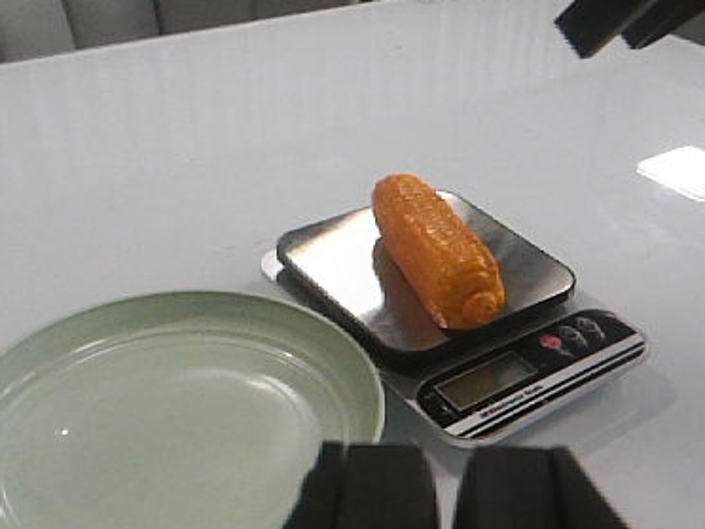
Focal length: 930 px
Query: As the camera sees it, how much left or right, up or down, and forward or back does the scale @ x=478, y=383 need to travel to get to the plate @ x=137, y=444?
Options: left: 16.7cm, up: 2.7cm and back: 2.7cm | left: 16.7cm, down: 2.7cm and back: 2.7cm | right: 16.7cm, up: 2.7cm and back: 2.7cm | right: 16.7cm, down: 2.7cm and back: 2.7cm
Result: left: 16.7cm, down: 2.7cm and back: 2.7cm
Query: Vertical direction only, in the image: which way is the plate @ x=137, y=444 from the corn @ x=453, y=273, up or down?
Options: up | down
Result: down
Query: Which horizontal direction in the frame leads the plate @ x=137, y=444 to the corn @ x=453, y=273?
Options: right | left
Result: right
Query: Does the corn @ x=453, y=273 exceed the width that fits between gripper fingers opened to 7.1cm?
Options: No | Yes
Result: No
